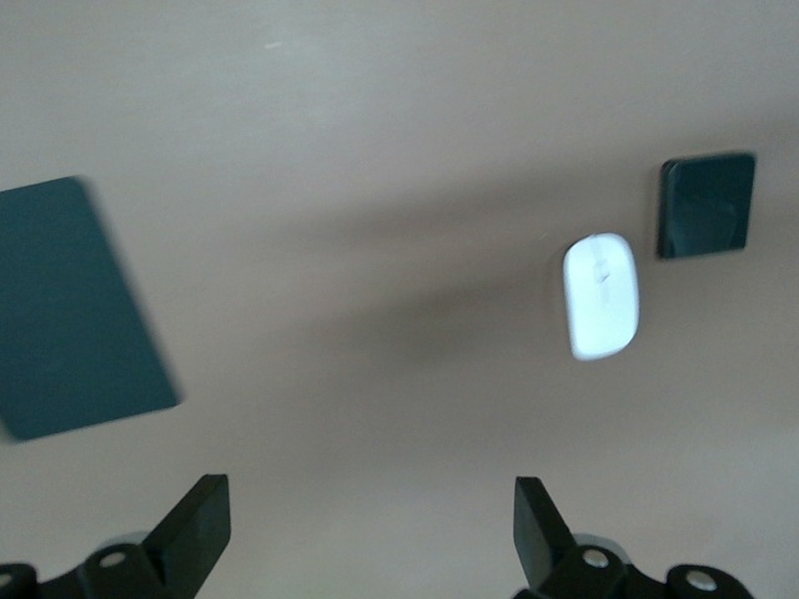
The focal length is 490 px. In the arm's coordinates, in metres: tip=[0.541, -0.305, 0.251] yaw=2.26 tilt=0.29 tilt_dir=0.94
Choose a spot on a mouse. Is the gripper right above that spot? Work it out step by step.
Mouse: pixel (601, 297)
Where the gripper would land: (367, 266)
Offset right in the picture ≈ 0.200 m
Offset up in the picture ≈ -0.030 m
Picture right, in the arm's axes = (cos(yaw), sin(yaw)) = (cos(2.26), sin(2.26)) = (-0.636, 0.772)
Picture up, in the arm's axes = (-sin(yaw), cos(yaw)) = (-0.772, -0.636)
Move = offset right * picture right + offset up * picture up = 0.200 * (-0.636, 0.772) + (-0.030) * (-0.772, -0.636) = (-0.104, 0.173) m
Target = tip + move = (0.541, -0.305) + (-0.104, 0.173) = (0.437, -0.132) m
Length of the move = sqrt((-0.104)^2 + 0.173^2) = 0.202 m
Lined up (within 0.02 m)? 0.202 >= 0.02, so no
